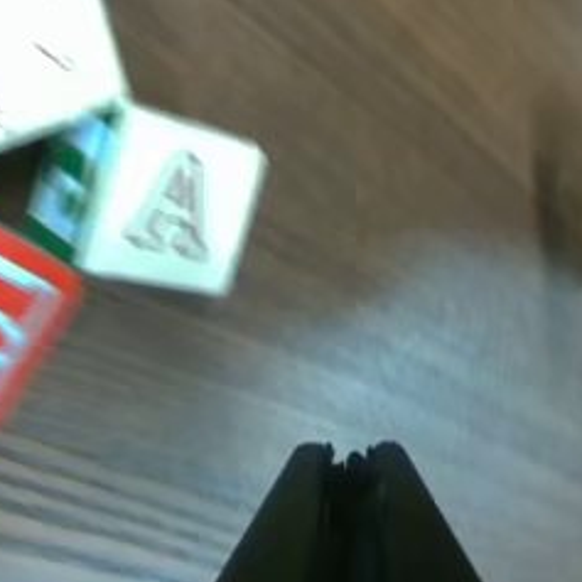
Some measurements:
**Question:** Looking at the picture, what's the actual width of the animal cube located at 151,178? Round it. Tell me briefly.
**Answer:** Best guess: 4 centimeters.

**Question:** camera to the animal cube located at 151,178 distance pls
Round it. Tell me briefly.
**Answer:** It's about 14 centimeters away.

